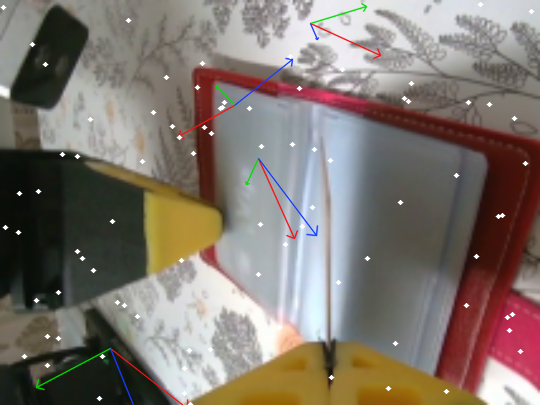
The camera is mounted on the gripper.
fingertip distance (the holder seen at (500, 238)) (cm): 6
